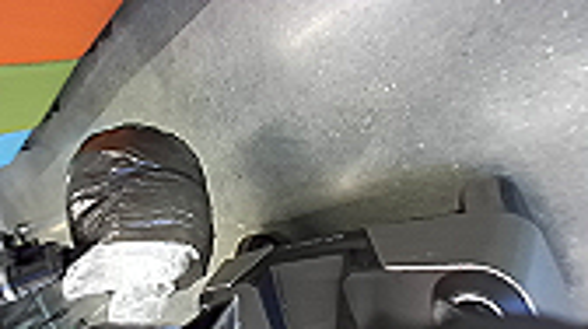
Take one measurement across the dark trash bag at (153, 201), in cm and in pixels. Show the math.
Actual size ~ 22.8 cm
Endpoints: (72, 170), (213, 224)
Size in the image = sqrt((213 - 72)**2 + (224 - 170)**2) = 151 px
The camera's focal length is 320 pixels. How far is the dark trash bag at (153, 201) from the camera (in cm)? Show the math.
Depth = focal length * actual size / size in the image = 320 * 22.8 / 151 = 48.3 cm
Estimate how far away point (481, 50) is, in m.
0.52
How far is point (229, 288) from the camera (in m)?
0.65
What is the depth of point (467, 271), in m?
0.36
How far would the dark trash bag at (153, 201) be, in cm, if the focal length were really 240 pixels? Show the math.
Depth = focal length * actual size / size in the image = 240 * 22.8 / 151 = 36.2 cm
